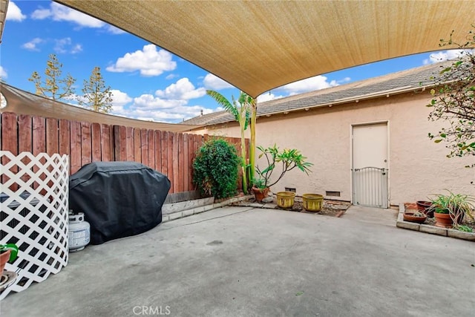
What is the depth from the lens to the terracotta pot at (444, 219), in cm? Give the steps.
Edges: (434, 220), (452, 220)
Physical span across the view ≈ 32.0 cm
Span in pixels = 452 − 434 = 18 px
Focal length ≈ 210 px
Depth = focal length × physical span / span in pixels = 210 × 32.0 / 18 = 373.3 cm
